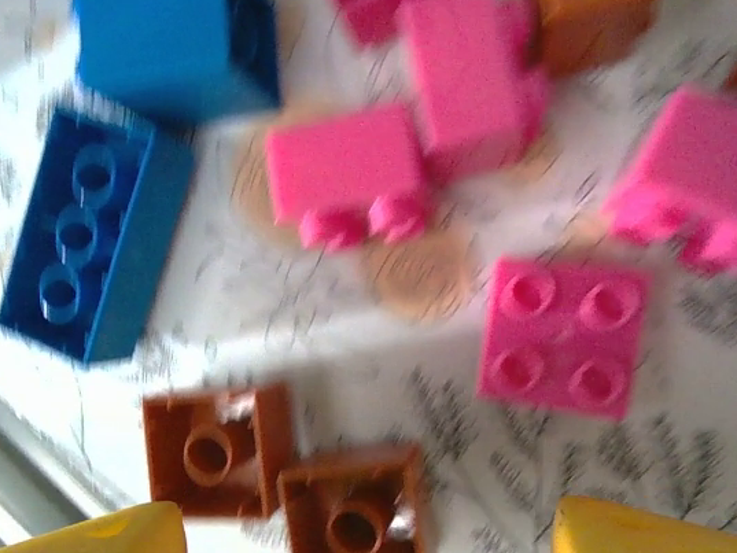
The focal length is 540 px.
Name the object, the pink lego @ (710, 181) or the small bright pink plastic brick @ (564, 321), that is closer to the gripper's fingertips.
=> the small bright pink plastic brick
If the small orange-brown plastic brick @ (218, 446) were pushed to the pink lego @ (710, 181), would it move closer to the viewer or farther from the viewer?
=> closer
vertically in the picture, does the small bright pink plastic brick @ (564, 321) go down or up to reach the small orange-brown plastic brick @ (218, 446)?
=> down
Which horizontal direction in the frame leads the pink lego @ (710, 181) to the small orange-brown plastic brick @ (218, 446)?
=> left
